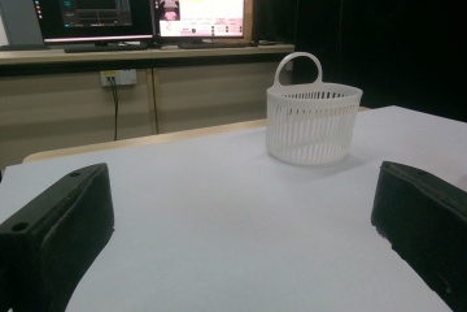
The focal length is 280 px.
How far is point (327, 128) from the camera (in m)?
0.365
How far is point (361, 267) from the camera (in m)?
0.228
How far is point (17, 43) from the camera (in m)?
2.124
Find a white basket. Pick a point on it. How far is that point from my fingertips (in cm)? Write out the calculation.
Where the fingertips would meet: pixel (238, 174), depth ≈ 11.4 cm
White basket: pixel (311, 124), depth ≈ 36.3 cm
Forward = object depth - fingertip depth = 36.3 - 11.4 = 24.9 cm
Right of the fingertips ≈ 11.7 cm
Down from the fingertips ≈ -4.9 cm
Straight-line distance = √(forward² + right² + down²) = √(24.9² + 11.7² + (-4.9)²) = 27.9 cm
